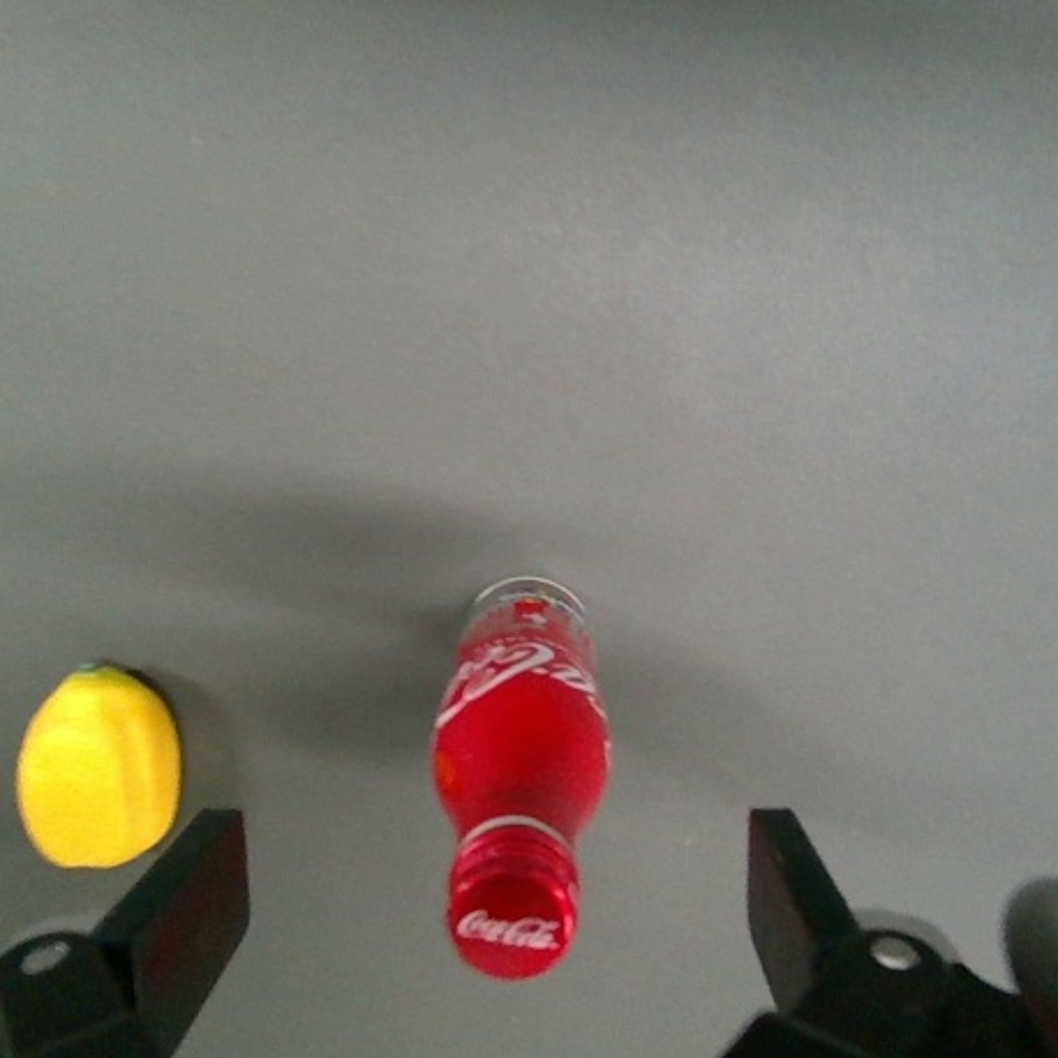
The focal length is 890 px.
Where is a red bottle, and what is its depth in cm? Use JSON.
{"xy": [523, 724], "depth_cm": 22.4}
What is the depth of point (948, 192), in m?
0.32
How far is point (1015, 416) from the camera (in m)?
0.33
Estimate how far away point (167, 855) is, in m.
0.12
